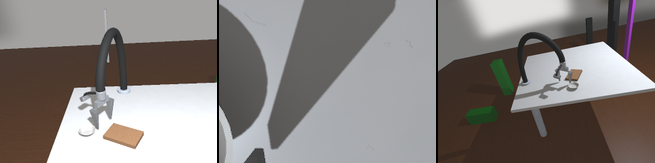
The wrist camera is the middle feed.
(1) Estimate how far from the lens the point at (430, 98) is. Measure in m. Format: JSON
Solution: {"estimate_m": 0.149}
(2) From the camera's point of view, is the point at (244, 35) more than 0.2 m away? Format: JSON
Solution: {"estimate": false}
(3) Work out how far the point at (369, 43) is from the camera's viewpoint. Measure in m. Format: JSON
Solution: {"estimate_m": 0.136}
